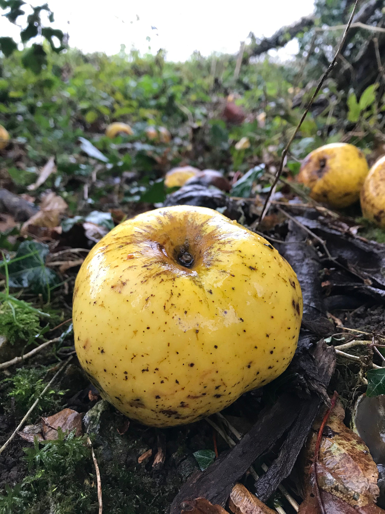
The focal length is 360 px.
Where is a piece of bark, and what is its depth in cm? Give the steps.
Position in the image: (297, 428)
Edge pixels: (265, 501), (332, 347)
Size in the image = √((332 − 265)² + (501 − 347)²) = 168 px
Actual size ≈ 6.0 cm
Distance from the camera = focal length × actual size / size in the image = 360 × 6.0 / 168 = 12.9 cm
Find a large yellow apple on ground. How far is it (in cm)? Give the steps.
Position in the image: (183, 315)
Edge pixels: (76, 343), (297, 284)
Size in the image = √((297 − 76)² + (343 − 284)²) = 229 px
Actual size ≈ 7.9 cm
Distance from the camera = focal length × actual size / size in the image = 360 × 7.9 / 229 = 12.4 cm
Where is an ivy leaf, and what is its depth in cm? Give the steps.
Position in the image: (32, 268)
Edge pixels: (23, 241), (41, 292)
Size in the image = √((41 − 23)² + (292 − 241)²) = 54 px
Actual size ≈ 3.0 cm
Distance from the camera = focal length × actual size / size in the image = 360 × 3.0 / 54 = 20.0 cm
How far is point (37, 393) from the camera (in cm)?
14.7
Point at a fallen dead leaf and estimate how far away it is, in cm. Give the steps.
Position in the image: (53, 425)
Edge pixels: (20, 436), (82, 418)
Size in the image = √((82 − 20)² + (436 − 418)²) = 65 px
Actual size ≈ 2.5 cm
Distance from the camera = focal length × actual size / size in the image = 360 × 2.5 / 65 = 13.8 cm
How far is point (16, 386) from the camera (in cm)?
14.6
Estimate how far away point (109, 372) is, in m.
0.120
